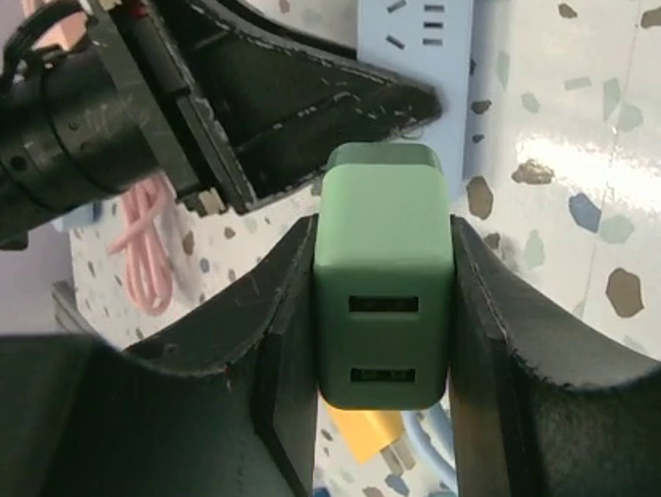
Q1. Before the grasp: does the green plug at (383, 243) fit within a 1.3 cm grip aperture? Return a boolean.
A1. false

Q2. Measure the green plug at (383, 243) for me, longest side. No need to be exact.
A2. 5 cm

Q3. Tell me the distance from the camera to the green plug at (383, 243). No need to be exact.
A3. 11 cm

